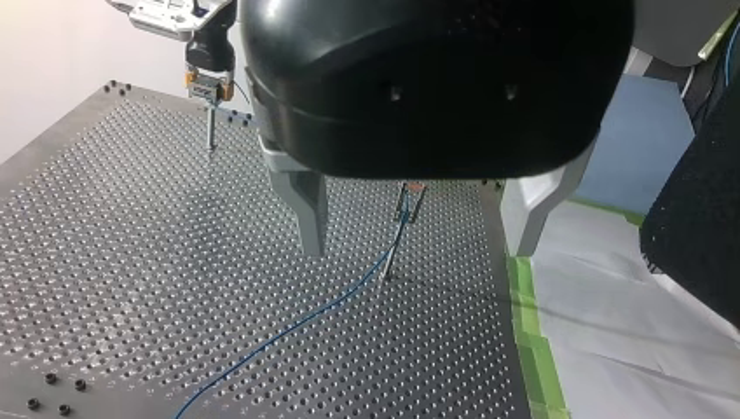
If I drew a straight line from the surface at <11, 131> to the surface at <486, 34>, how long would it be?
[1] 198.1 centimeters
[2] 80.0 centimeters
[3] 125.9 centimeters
1
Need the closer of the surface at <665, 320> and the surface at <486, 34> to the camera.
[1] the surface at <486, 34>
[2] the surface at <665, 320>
1
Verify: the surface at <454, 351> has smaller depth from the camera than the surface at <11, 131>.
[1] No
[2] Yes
2
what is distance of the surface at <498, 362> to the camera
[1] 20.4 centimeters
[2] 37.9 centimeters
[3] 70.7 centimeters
3
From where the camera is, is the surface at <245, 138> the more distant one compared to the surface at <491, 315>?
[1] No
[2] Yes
2
